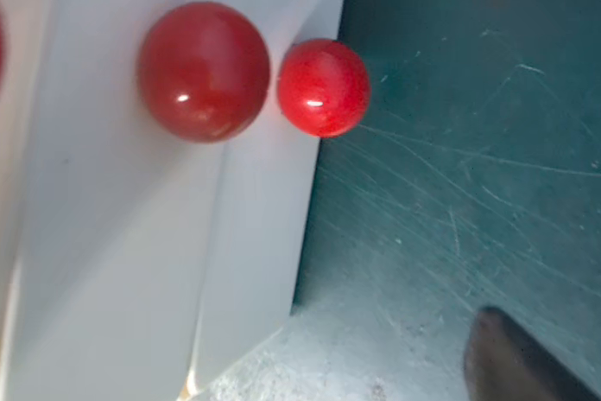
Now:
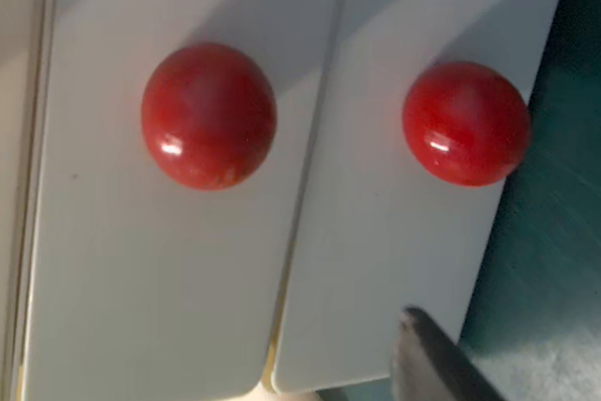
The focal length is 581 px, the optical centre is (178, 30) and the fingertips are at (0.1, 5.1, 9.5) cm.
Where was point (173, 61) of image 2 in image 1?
[173, 18]
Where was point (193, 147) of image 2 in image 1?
[209, 92]
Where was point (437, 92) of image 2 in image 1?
[306, 62]
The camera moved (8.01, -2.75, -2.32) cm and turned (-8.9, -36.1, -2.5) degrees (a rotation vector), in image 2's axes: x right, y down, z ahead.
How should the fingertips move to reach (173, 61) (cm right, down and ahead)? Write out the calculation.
In image 1: (173, 18)
Lens distortion: small
With the camera's turn undone = (173, 18) rotated by (8.9, 36.1, 2.5) degrees = (602, -81)
Shift in x = 602 - 173 = 429 px
Pixels from centre = 602 - 178 = 424 px
Depth = (focal length * move right - pixels from centre * move ahead) / shift = (581 * 8.01 - 424 * (-2.32)) / 429 = (4653.81 - (-983.68)) / 429 = 5637.49 / 429 = 13.1 cm
Right of the camera = (x - centre x) * depth / focal length = (173 - 178) * 13.1 / 581 = -0.1 cm
Down from the camera = (y - centre y) * depth / focal length = (61 - 30) * 13.1 / 581 = 0.7 cm
From the fingertips = (right, down, depth) - fingertips = (-0.1, 0.7, 13.1) - (0.1, 5.1, 9.5) = (-0.2, -4.4, 3.6) cm
Would closing now pinch that exact spot? no
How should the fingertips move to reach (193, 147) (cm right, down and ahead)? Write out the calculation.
In image 1: (209, 92)
Lens distortion: small
With the camera's turn undone = (209, 92) rotated by (8.9, 36.1, 2.5) degrees = (648, 14)
Shift in x = 648 - 193 = 455 px
Pixels from centre = 648 - 178 = 470 px
Depth = (focal length * move right - pixels from centre * move ahead) / shift = (581 * 8.01 - 470 * (-2.32)) / 455 = (4653.81 - (-1090.4)) / 455 = 5744.21 / 455 = 12.6 cm
Right of the camera = (x - centre x) * depth / focal length = (193 - 178) * 12.6 / 581 = 0.3 cm
Down from the camera = (y - centre y) * depth / focal length = (147 - 30) * 12.6 / 581 = 2.5 cm
From the fingertips = (right, down, depth) - fingertips = (0.3, 2.5, 12.6) - (0.1, 5.1, 9.5) = (0.2, -2.6, 3.1) cm
Would closing now pinch that exact spot? no
